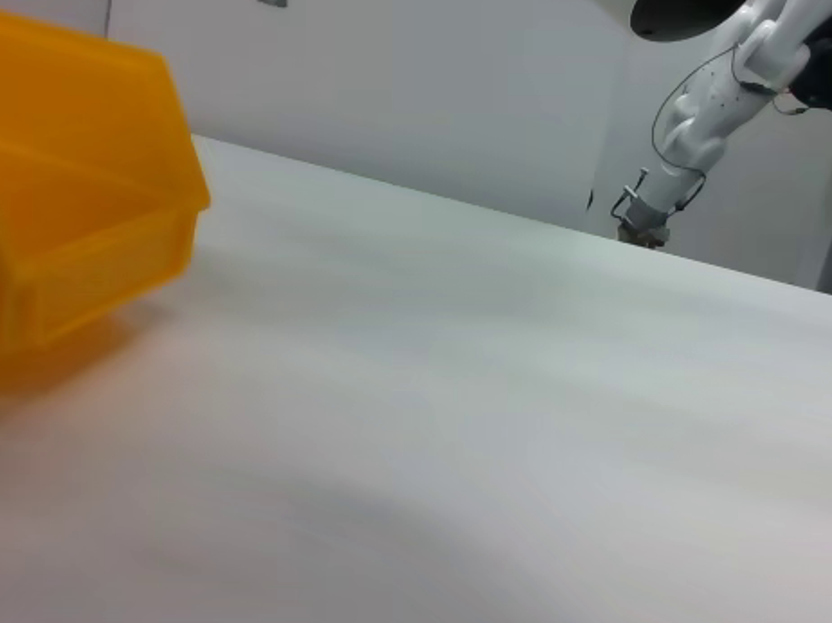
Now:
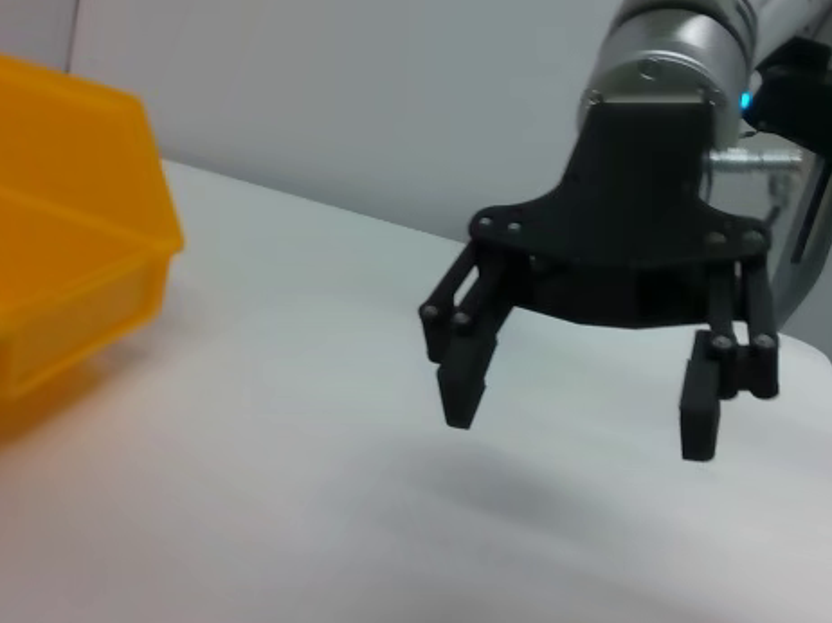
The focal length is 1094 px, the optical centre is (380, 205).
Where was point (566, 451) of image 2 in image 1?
[598, 404]
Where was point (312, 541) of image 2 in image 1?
[338, 485]
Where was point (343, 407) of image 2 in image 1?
[372, 363]
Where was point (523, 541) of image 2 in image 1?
[552, 487]
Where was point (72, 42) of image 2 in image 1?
[107, 21]
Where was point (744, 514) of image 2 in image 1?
[782, 464]
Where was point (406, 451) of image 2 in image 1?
[434, 403]
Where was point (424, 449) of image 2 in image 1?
[453, 401]
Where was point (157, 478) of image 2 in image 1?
[184, 426]
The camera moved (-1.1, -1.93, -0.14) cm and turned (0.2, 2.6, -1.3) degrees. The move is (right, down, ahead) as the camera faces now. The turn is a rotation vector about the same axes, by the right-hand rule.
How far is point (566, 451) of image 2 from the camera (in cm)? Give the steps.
In image 1: (598, 404)
Lens distortion: small
Corrected for the turn = (598, 404) rotated by (-0.2, -2.6, 1.3) degrees = (542, 411)
Shift in y = 411 − 451 = -40 px
Pixels from centre = 411 − 205 = 206 px
Depth = (focal length × move down − pixels from centre × move ahead) ÷ shift = (1094 × (-1.93) − 206 × (-0.14)) ÷ (-40) = (-2111.42 − (-28.84)) ÷ (-40) = -2082.58 ÷ (-40) = 52.1 cm
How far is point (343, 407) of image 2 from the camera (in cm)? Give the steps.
In image 1: (372, 363)
Lens distortion: small
Corrected for the turn = (372, 363) rotated by (-0.2, -2.6, 1.3) degrees = (319, 366)
Shift in y = 366 − 407 = -41 px
Pixels from centre = 366 − 205 = 161 px
Depth = (focal length × move down − pixels from centre × move ahead) ÷ shift = (1094 × (-1.93) − 161 × (-0.14)) ÷ (-41) = (-2111.42 − (-22.54)) ÷ (-41) = -2088.88 ÷ (-41) = 50.9 cm
